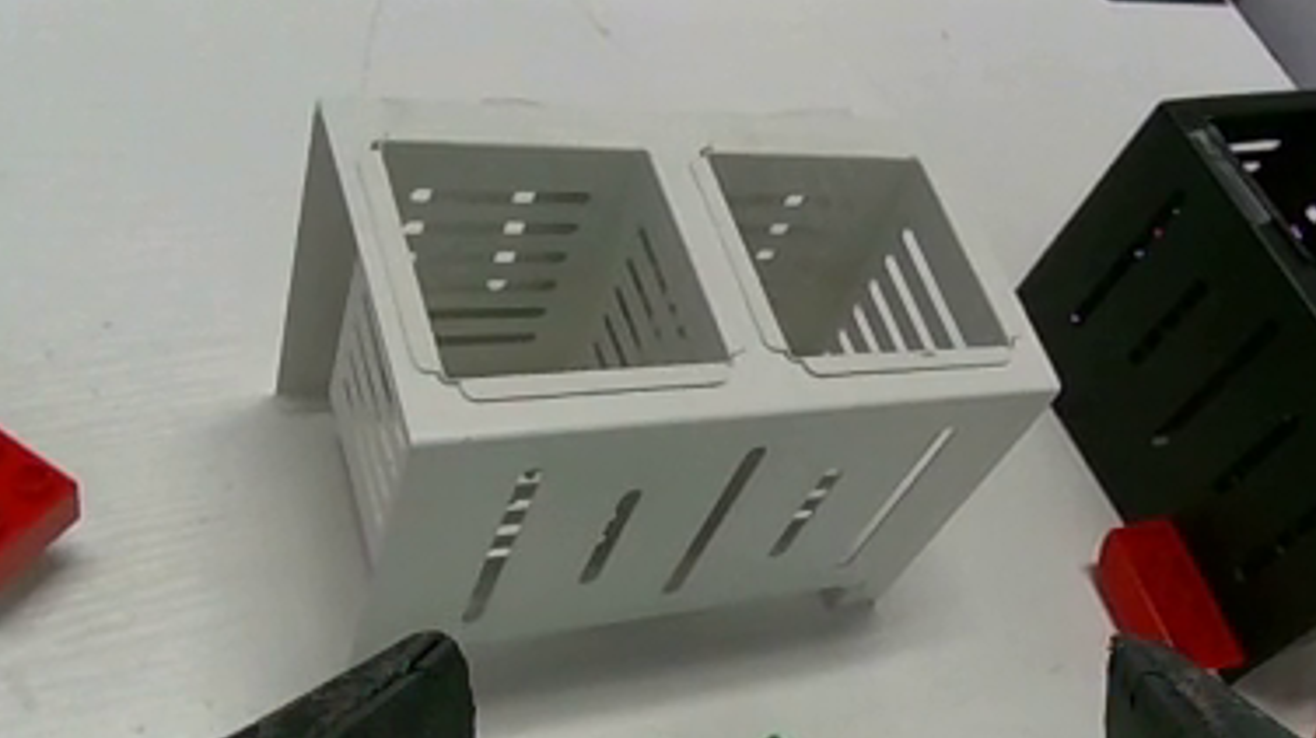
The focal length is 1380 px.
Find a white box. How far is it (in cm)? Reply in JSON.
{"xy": [558, 438], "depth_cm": 32.3}
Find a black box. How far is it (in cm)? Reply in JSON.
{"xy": [1296, 379], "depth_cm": 48.5}
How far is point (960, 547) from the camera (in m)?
0.53
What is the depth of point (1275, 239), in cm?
48.8
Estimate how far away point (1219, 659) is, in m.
0.52
